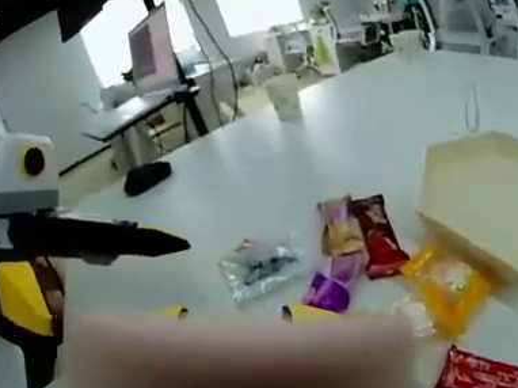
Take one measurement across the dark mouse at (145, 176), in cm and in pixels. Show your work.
Physical size ~ 10.1 cm
Edge pixels: (123, 188), (170, 164)
Size in the image = sqrt((170 - 123)**2 + (188 - 164)**2) = 53 px
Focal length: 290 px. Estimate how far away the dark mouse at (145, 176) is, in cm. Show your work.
Distance = focal length * physical size / size in the image = 290 * 10.1 / 53 = 55.3 cm
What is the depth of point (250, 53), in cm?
465.2
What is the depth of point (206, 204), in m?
0.397
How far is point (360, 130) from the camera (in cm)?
43.6
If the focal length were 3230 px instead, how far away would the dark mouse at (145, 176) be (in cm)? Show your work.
Distance = focal length * physical size / size in the image = 3230 * 10.1 / 53 = 615.5 cm
